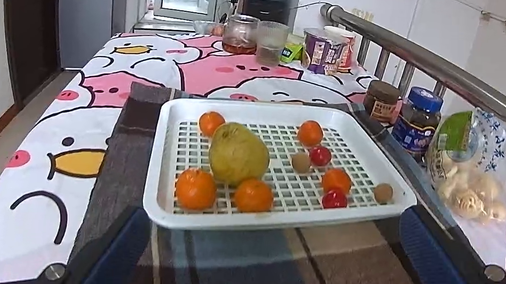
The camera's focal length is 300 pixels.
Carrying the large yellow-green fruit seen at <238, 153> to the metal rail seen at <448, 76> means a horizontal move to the right in the frame.
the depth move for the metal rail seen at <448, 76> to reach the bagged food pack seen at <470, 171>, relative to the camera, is closer
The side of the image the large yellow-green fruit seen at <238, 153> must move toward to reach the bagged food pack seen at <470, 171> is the right.
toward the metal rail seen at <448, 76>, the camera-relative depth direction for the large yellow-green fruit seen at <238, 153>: farther
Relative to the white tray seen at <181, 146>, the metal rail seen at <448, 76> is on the right in the image.
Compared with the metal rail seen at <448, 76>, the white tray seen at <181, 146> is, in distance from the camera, closer.
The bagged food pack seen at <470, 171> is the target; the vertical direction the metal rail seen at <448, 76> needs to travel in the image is down.
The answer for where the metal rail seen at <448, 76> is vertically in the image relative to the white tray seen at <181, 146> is up.
